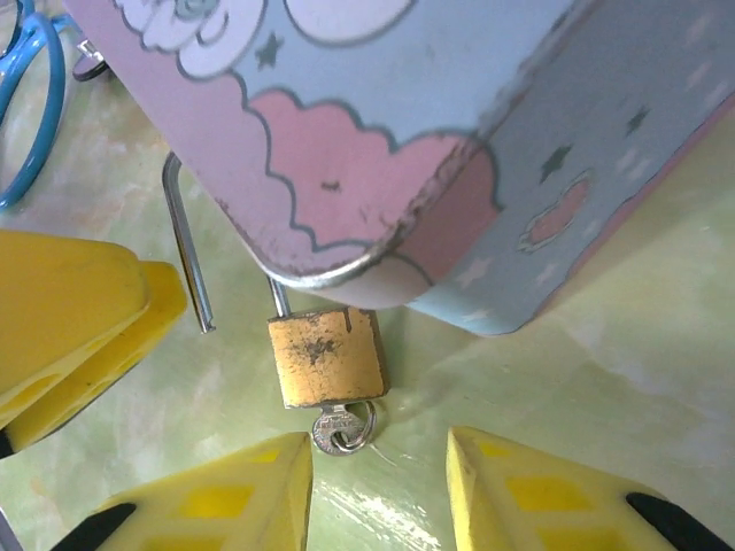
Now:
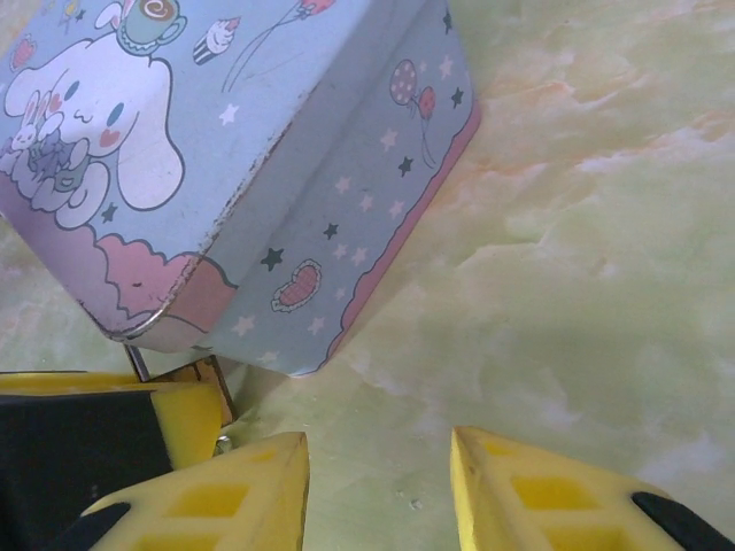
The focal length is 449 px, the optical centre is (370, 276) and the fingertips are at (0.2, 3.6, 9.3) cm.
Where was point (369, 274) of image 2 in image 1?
[629, 203]
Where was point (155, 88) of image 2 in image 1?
out of view
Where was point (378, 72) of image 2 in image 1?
out of view
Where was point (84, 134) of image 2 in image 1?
out of view
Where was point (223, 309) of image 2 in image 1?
[468, 246]
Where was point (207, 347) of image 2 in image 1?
[411, 301]
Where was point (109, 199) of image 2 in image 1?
[268, 27]
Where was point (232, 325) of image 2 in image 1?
[461, 272]
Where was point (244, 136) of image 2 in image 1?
out of view
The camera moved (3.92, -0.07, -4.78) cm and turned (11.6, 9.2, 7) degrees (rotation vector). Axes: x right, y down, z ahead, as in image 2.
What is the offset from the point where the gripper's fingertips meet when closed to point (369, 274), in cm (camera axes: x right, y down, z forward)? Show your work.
Match in image 1: (629, 203)
Lens distortion: small
With the camera's turn undone = (629, 203) rotated by (-11.6, -9.2, -7) degrees = (533, 272)
Disparity in x = 533 − 369 = 164 px
Pixels from centre = 533 − 370 = 163 px
Depth = (focal length × move right − pixels from centre × move ahead) ÷ disparity = (449 × 3.92 − 163 × (-4.78)) ÷ 164 = (1760.08 − (-779.14)) ÷ 164 = 2539.22 ÷ 164 = 15.5 cm
Right of the camera = (x − centre x) × depth ÷ focal length = (369 − 370) × 15.5 ÷ 449 = 0.0 cm
Down from the camera = (y − centre y) × depth ÷ focal length = (274 − 276) × 15.5 ÷ 449 = -0.1 cm
Offset = (right, down, depth) − fingertips = (0.0, -0.1, 15.5) − (0.2, 3.6, 9.3) = (-0.2, -3.7, 6.2) cm
If I closed now, would that point be between the fingertips? no
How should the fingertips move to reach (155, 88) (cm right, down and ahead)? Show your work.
Match in image 1: out of view, so can't triangulate
Depth ≈ 12.7 cm
Right of the camera = (x − centre x) × depth ÷ focal length = (155 − 370) × 12.7 ÷ 449 = -6.1 cm
Down from the camera = (y − centre y) × depth ÷ focal length = (88 − 276) × 12.7 ÷ 449 = -5.3 cm
Offset = (right, down, depth) − fingertips = (-6.1, -5.3, 12.7) − (0.2, 3.6, 9.3) = (-6.3, -8.9, 3.4) cm
If I closed now, would that point be between the fingertips? no
